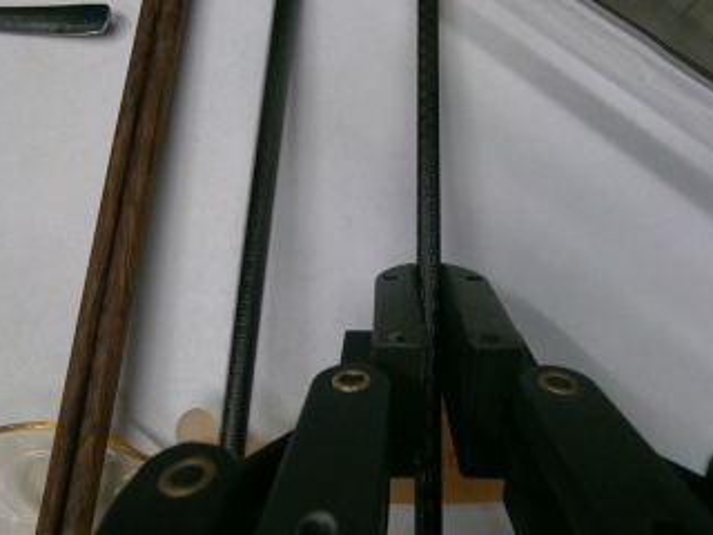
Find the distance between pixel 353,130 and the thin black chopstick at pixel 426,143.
22 mm
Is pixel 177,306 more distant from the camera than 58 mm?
yes
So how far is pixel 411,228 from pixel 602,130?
57 mm
